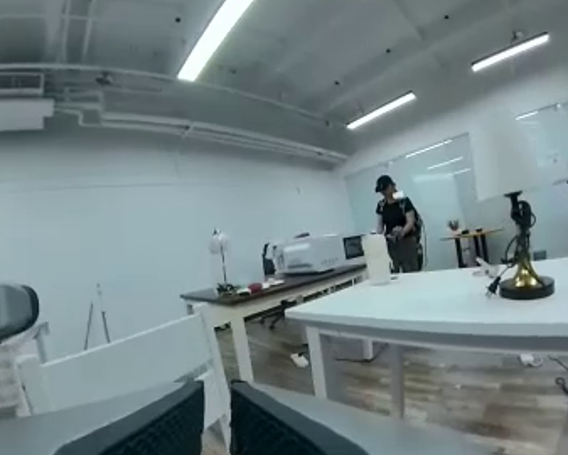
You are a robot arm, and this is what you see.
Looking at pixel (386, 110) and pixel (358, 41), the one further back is pixel (386, 110).
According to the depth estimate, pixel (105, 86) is 2.17 m from the camera.
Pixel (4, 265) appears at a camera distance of 1.53 m.
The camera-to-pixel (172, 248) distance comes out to 2.95 m.
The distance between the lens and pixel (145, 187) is 2.85 m.
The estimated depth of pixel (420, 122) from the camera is 4.68 m.
